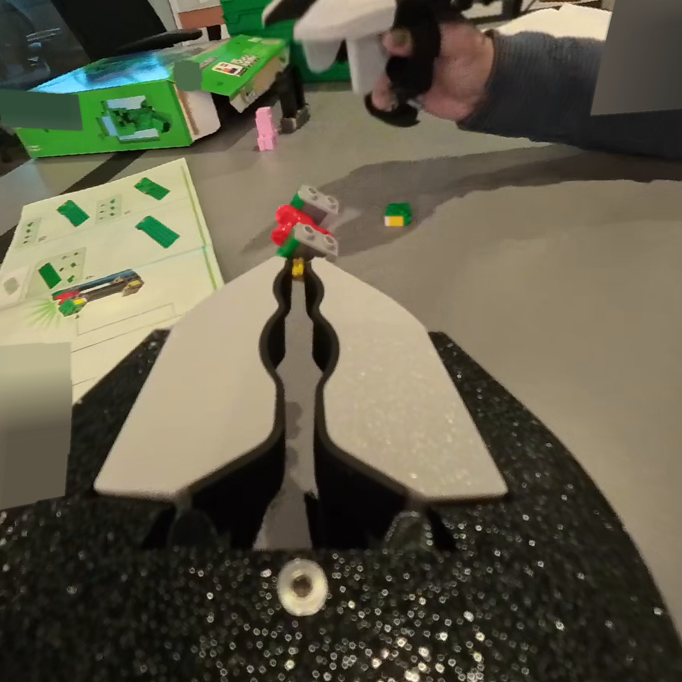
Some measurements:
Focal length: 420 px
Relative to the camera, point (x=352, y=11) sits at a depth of 8.2 inches.
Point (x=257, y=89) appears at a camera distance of 18.4 inches.
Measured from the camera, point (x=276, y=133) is 18.1 inches away.
